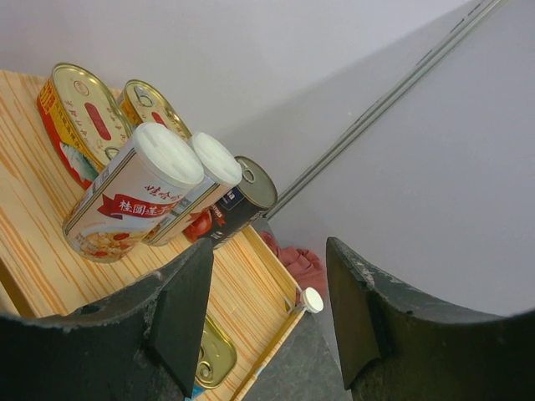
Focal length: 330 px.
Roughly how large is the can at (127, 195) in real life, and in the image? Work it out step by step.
Real size ~ 13.2 cm
Opposite edges: (74, 249), (182, 141)
Size in the image = sqrt((182 - 74)**2 + (249 - 141)**2) = 153 px
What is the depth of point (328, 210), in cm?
105.5
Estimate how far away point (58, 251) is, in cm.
26.9
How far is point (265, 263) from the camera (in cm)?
47.8
